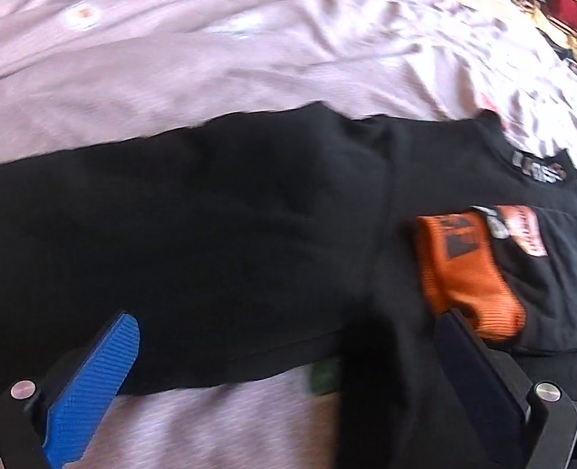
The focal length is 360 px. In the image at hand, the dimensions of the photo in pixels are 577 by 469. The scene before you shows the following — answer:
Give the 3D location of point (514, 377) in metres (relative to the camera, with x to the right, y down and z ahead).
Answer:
(0.054, 0.035, 0.070)

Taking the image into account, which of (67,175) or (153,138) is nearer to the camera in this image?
(67,175)

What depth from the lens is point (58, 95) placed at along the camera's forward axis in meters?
0.203

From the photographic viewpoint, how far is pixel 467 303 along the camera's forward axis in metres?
0.188

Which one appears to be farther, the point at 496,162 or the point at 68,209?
the point at 496,162

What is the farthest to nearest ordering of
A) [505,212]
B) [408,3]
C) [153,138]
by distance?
[408,3], [505,212], [153,138]

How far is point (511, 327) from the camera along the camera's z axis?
185 mm

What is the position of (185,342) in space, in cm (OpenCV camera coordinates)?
(-4.5, 4.8, 15.3)

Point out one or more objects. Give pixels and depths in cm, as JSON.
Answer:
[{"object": "folded cuff", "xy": [468, 276], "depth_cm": 20.5}]

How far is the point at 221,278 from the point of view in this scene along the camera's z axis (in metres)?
0.168

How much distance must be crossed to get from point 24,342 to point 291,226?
14.8cm

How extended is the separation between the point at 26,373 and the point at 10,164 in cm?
12.4

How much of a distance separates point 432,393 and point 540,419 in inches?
4.35

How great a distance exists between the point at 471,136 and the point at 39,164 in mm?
328

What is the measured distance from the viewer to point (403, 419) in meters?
0.146

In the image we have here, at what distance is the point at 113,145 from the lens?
0.630ft

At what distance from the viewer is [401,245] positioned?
0.207 m

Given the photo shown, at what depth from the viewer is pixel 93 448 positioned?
0.401 feet
